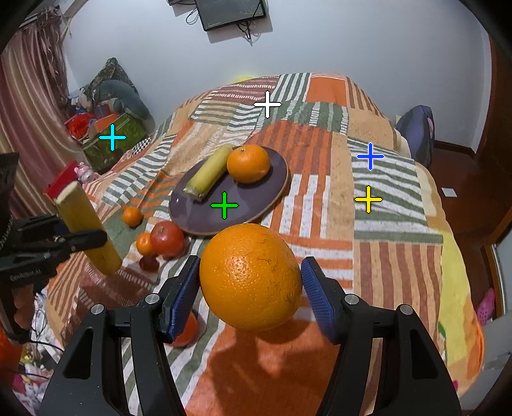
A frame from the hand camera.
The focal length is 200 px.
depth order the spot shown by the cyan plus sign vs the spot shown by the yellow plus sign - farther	The spot shown by the cyan plus sign
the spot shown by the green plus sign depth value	283 mm
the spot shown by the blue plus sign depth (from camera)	268 mm
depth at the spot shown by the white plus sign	476 mm
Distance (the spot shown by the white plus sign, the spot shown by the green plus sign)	350 mm
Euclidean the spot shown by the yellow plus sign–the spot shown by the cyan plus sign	1620 mm
